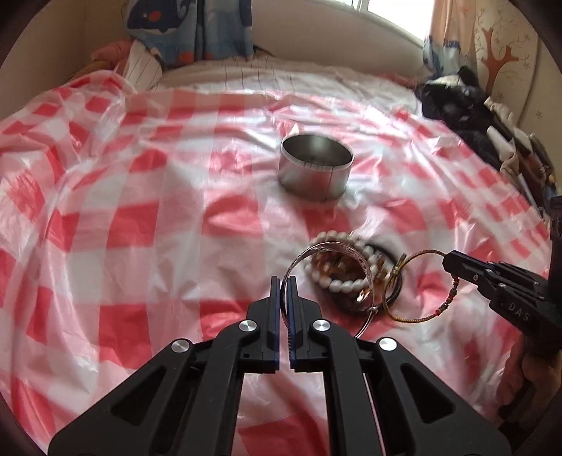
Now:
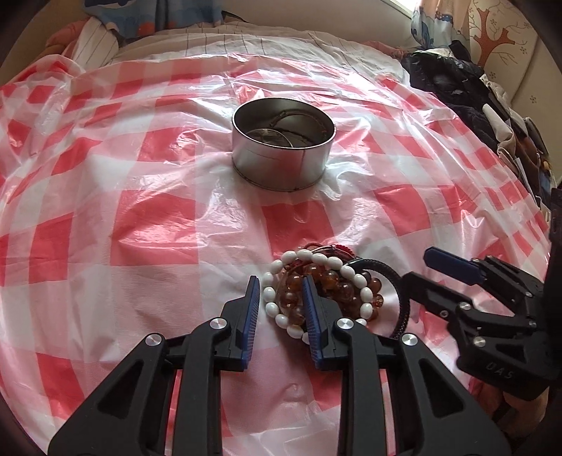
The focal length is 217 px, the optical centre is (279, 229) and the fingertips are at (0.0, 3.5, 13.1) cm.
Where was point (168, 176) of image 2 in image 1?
[236, 183]
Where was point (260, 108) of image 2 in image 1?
[300, 141]
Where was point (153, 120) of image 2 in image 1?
[214, 143]
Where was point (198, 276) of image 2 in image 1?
[263, 246]
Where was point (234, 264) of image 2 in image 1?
[286, 241]
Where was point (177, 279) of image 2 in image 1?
[248, 246]
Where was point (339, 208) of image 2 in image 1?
[356, 213]
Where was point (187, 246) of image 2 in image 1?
[255, 227]
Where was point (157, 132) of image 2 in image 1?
[219, 153]
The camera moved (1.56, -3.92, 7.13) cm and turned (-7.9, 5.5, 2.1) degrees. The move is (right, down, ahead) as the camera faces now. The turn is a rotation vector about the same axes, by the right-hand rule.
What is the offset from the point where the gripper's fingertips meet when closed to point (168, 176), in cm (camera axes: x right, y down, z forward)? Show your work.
Same point in image 1: (236, 183)
Lens distortion: too large to triangulate
Depth ≈ 15.5 cm
Right of the camera ≈ -8.9 cm
Down from the camera ≈ -4.2 cm
From the fingertips = (right, down, depth) - fingertips = (-8.9, -4.2, 15.5) - (0.0, 3.5, 13.1) = (-8.9, -7.7, 2.4) cm
Between the fingers? no
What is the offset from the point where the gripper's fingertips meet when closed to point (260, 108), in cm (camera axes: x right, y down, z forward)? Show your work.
Same point in image 1: (300, 141)
Lens distortion: too large to triangulate
Depth ≈ 20.3 cm
Right of the camera ≈ -2.0 cm
Down from the camera ≈ -12.7 cm
From the fingertips = (right, down, depth) - fingertips = (-2.0, -12.7, 20.3) - (0.0, 3.5, 13.1) = (-2.0, -16.2, 7.2) cm
Between the fingers? no
